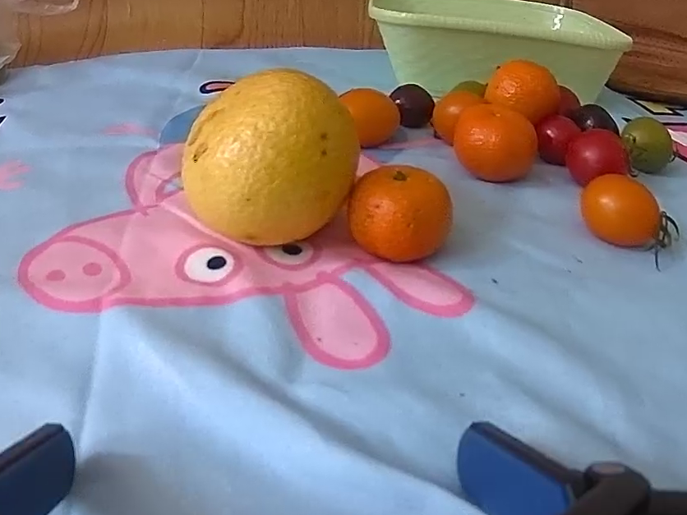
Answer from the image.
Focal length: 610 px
The tangerine at pixel (398, 210) is roughly 36 millimeters across.
The real-world width of the yellow fruit at pixel (269, 158) is close to 58 millimeters.
Of the tangerine at pixel (398, 210) and the pale green bowl at pixel (439, 36), the more distant from the viewpoint is the pale green bowl.
A straight line from the pale green bowl at pixel (439, 36) to the yellow fruit at pixel (269, 158) would be 196 millimeters long.
As far as I can tell, the yellow fruit at pixel (269, 158) is 188 millimeters from the camera.
